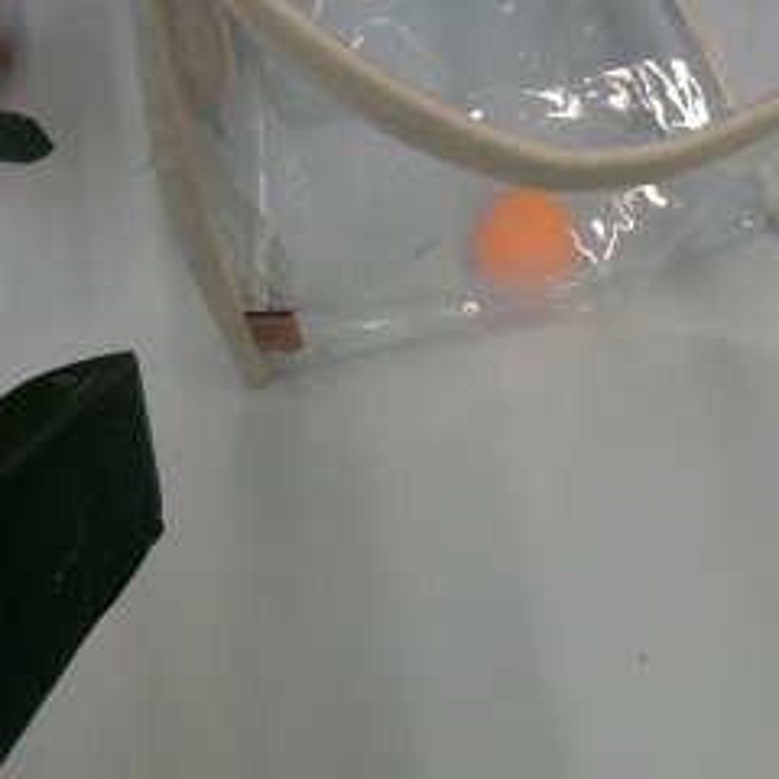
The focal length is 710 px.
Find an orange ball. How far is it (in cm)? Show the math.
Position in the image: (524, 238)
Endpoints: (472, 235), (569, 235)
Apparent size = 569 - 472 = 97 px
Actual size: about 4.3 cm
Depth = focal length * actual size / apparent size = 710 * 4.3 / 97 = 31.5 cm
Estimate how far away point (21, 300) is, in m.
0.320
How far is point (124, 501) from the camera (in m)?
0.079
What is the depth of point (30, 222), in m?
0.329
